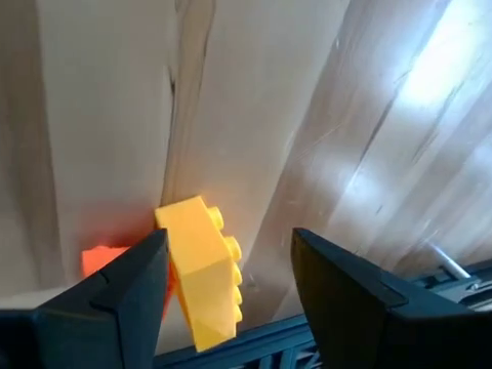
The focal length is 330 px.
- How much is the width of the yellow studded plastic brick near (206,252)?
- Approx. 0.021 m.
- Sanity check: how long is the yellow studded plastic brick near (206,252) really?
- Approx. 0.060 m.
- the depth at the yellow studded plastic brick near (206,252)?
- Approx. 0.114 m.
